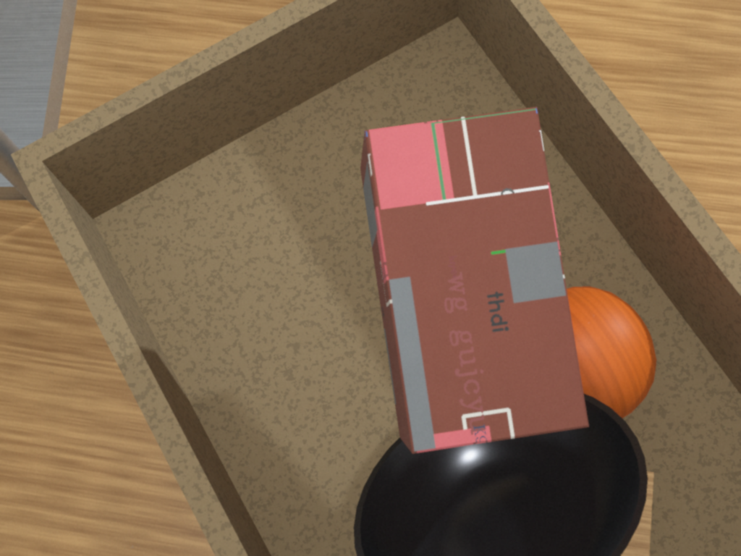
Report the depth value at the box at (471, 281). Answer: ~36.5 centimetres.
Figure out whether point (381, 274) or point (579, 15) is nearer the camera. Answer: Point (381, 274).
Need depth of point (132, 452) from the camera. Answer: ~49.8 centimetres.
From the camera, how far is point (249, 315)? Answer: ~51.5 centimetres.
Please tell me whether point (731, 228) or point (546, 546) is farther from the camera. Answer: Point (731, 228).
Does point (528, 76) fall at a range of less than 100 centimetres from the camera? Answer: Yes.
